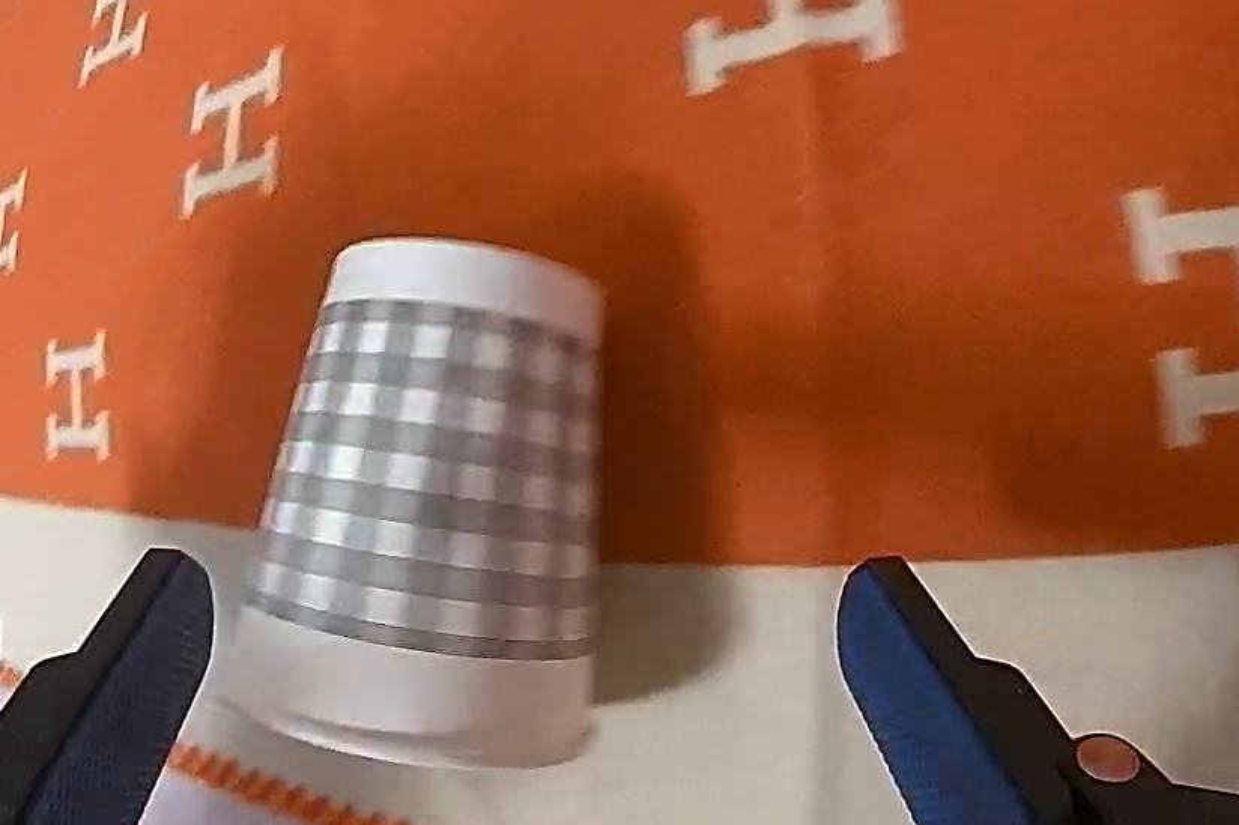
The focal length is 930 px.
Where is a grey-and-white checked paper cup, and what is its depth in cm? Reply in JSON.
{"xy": [418, 618], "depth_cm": 14.0}
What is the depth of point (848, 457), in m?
0.163
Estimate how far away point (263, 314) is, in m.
0.256
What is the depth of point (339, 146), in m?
0.247
